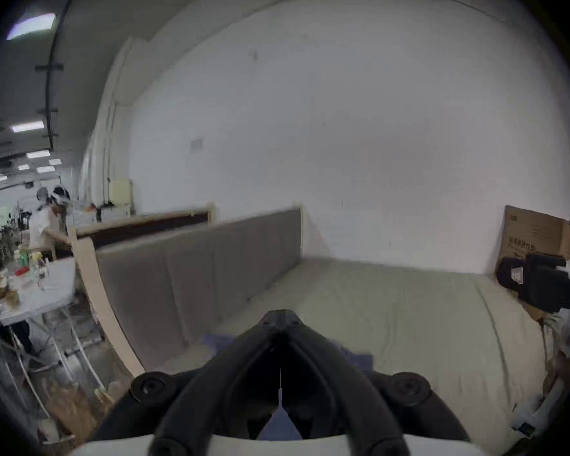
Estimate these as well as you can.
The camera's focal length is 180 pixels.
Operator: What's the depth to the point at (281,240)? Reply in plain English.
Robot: About 38.3 inches.
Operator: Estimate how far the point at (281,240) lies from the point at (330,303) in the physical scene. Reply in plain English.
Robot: The distance is about 16.4 inches.
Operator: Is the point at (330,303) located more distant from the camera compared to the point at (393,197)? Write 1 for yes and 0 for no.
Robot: 0
